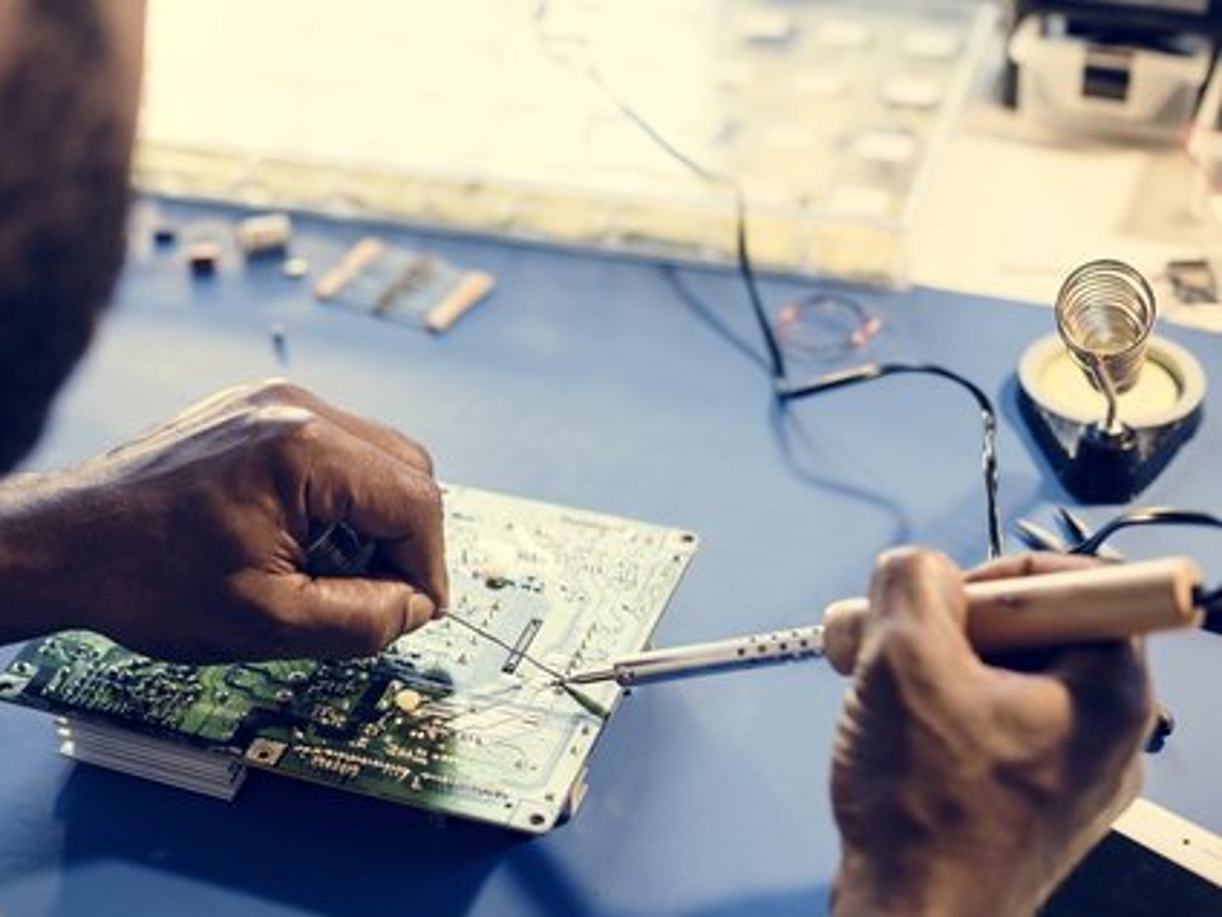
The estimate for the length of the small metal part at (710,658) is 9.1 cm.
In this image, the depth of the solder wire at (537,664) is roughly 104.8 cm.
